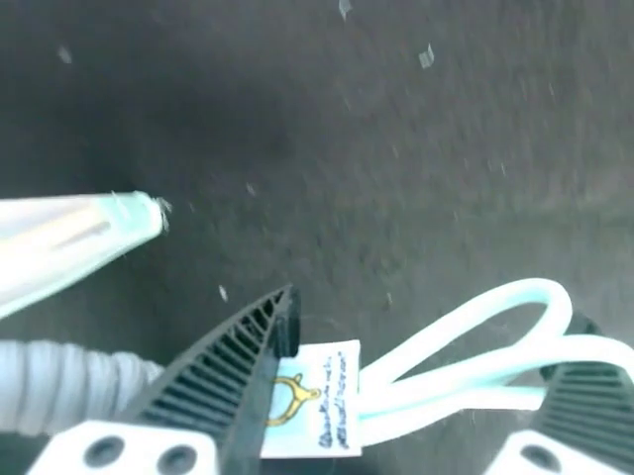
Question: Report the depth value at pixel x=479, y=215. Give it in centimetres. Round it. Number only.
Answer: 27

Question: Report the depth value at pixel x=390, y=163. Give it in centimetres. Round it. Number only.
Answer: 27

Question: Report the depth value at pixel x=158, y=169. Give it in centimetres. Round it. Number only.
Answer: 28

